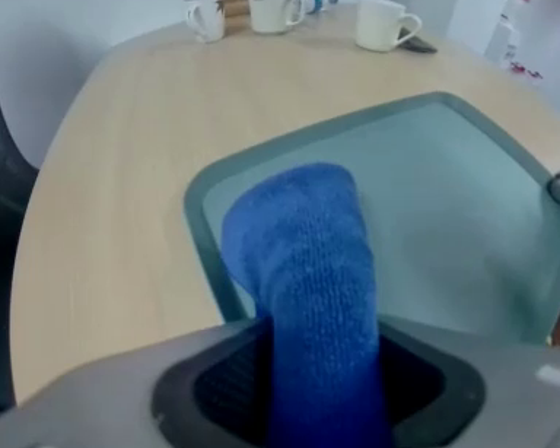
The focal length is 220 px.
The point at (x=324, y=75) appears at a camera distance of 10.0 in.
The point at (x=359, y=104) sits deeper in the scene than the point at (x=257, y=153), by 1.6 in.
Seen from the camera, the point at (x=458, y=257) lies at a depth of 5.0 in.
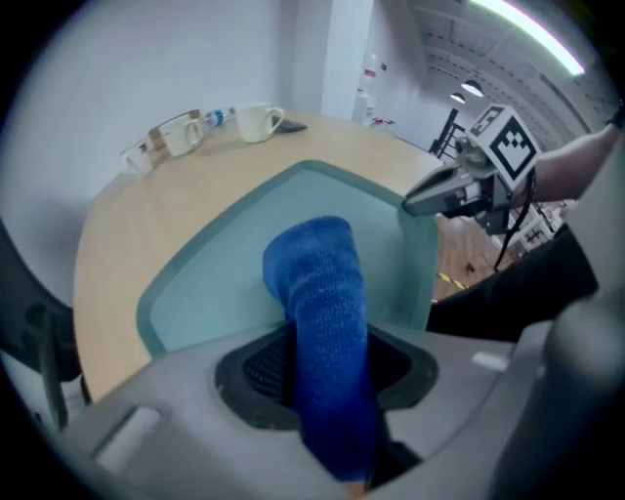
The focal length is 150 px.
The point at (x=429, y=242) appears at a camera distance of 6.7 in.
The point at (x=288, y=154) sits deeper in the scene than the point at (x=411, y=262), by 4.4 in.
Seen from the camera, the point at (x=355, y=204) lies at a depth of 7.8 in.
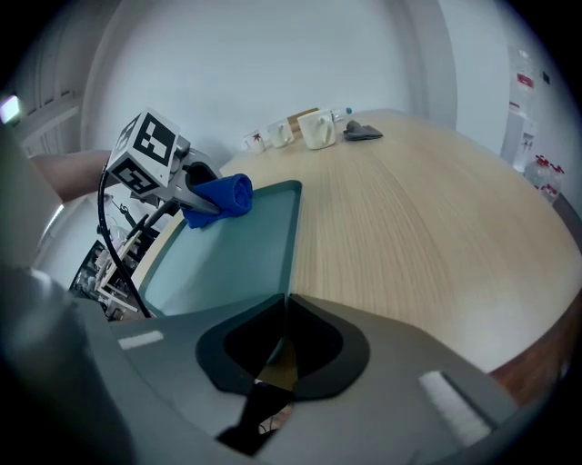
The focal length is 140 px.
The point at (x=217, y=267) appears at a camera distance of 6.2 in.
The point at (x=306, y=118) sits deeper in the scene than the point at (x=386, y=246), by 6.5 in.
Seen from the camera, the point at (x=358, y=193) lies at a depth of 6.4 in.
